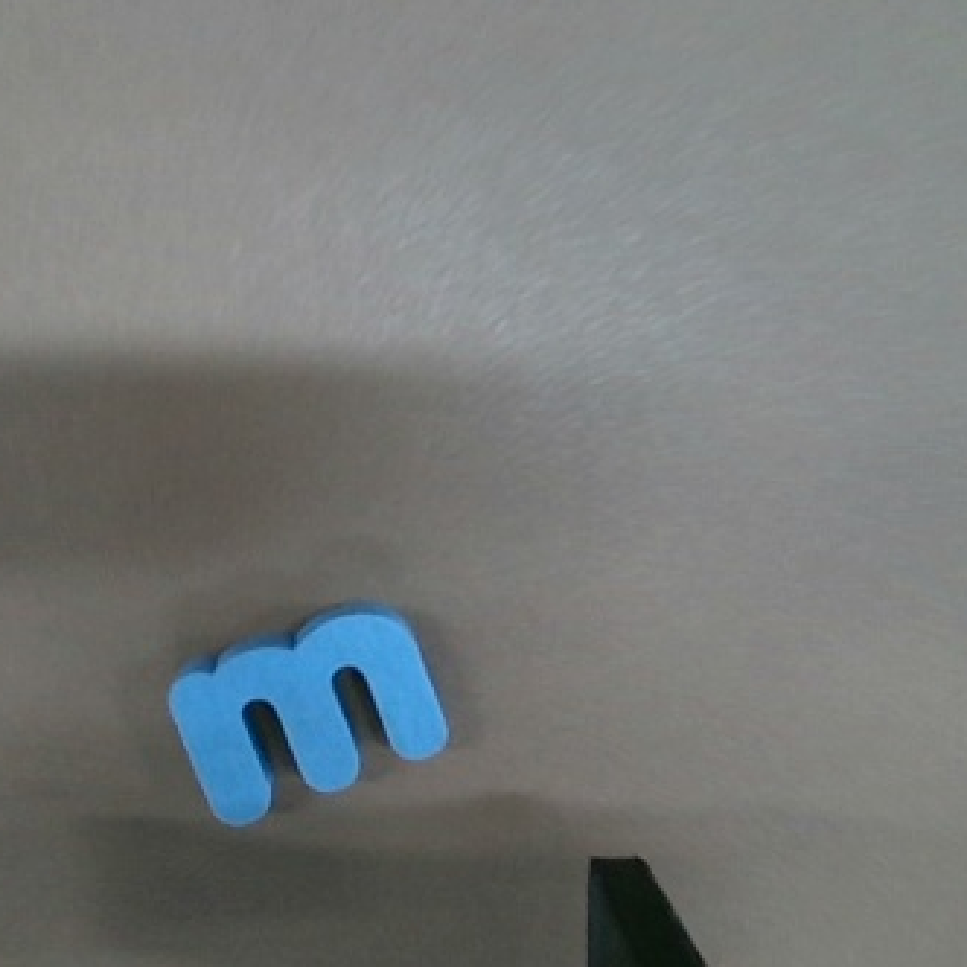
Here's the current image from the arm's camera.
Q: fingertips to the blue letter at (275, 671), full move in tool frame pls
A. 0.002 meters right, 0.038 meters up and 0.003 meters back
B. 0.002 meters right, 0.038 meters down and 0.003 meters back
A: A.
